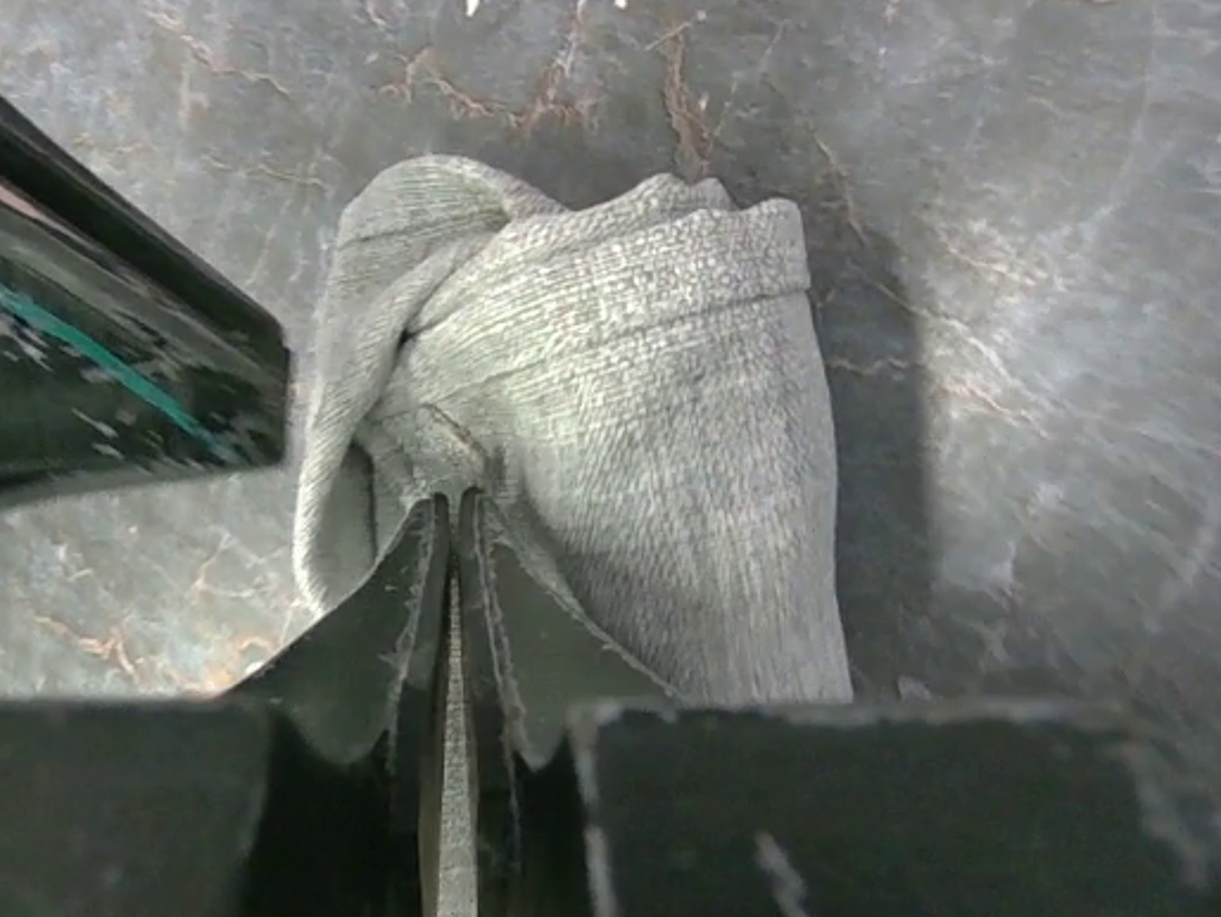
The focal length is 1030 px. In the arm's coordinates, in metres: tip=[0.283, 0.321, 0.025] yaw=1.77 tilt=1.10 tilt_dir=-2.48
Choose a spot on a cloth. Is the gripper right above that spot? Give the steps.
Cloth: at (564, 352)
Spot straight below the gripper: (541, 510)
Gap right in the picture ≈ 0.025 m
Gap up in the picture ≈ 0.022 m
Picture right, in the arm's axes = (cos(yaw), sin(yaw)) = (cos(1.77), sin(1.77)) = (-0.198, 0.980)
Picture up, in the arm's axes = (-sin(yaw), cos(yaw)) = (-0.980, -0.198)
Move = gap right × picture right + gap up × picture up = 0.025 × (-0.198, 0.980) + 0.022 × (-0.980, -0.198) = (-0.027, 0.020) m
Goal = tip + move = (0.283, 0.321) + (-0.027, 0.020) = (0.256, 0.341) m
Length of the move = √((-0.027)² + 0.020²) = 0.034 m
Lined up (within 0.02 m)? 0.034 ≥ 0.02, so no
